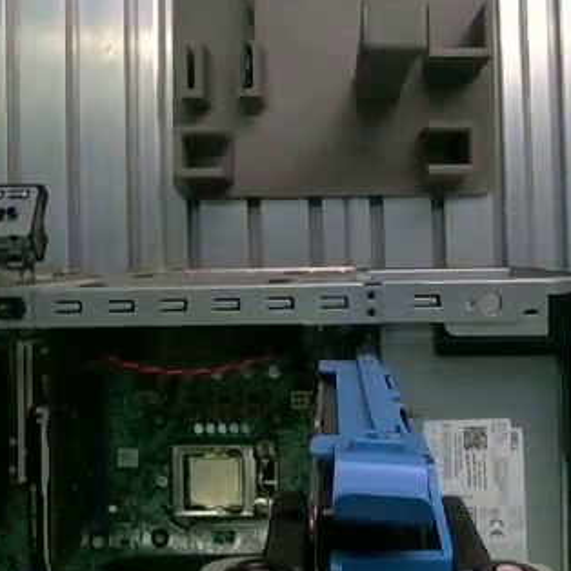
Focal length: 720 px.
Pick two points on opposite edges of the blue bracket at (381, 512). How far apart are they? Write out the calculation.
Physical size ≈ 2.1 cm
Endpoints: (332, 517), (443, 507)
Size in the image = √((443 - 332)² + (517 - 507)²) = 111 px
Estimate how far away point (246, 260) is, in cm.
46.7
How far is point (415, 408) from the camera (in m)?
0.310
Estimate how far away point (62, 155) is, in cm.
47.1
